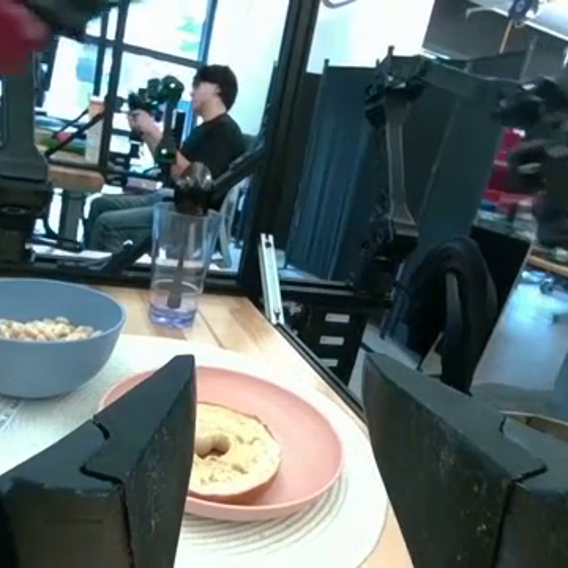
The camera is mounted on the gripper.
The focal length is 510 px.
Ignoring sideways offset, the blue bowl located at <27, 369> is ahead of the fingertips along the approach axis by 25.2 centimeters.
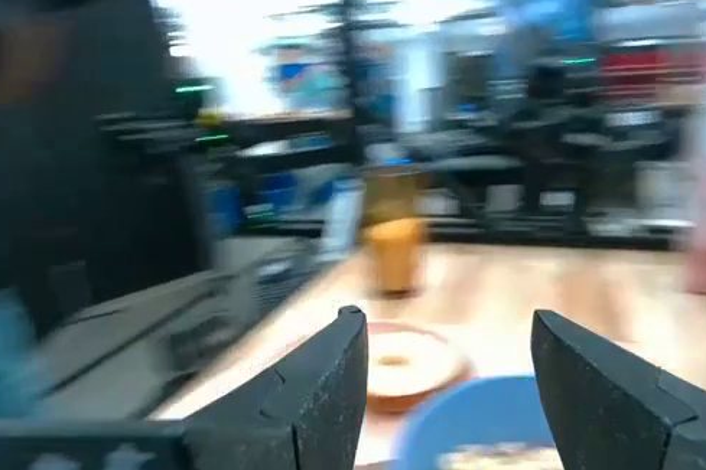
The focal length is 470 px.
Ignoring sideways offset, the blue bowl located at <485, 413> is ahead of the fingertips along the approach axis by 15.1 centimeters.
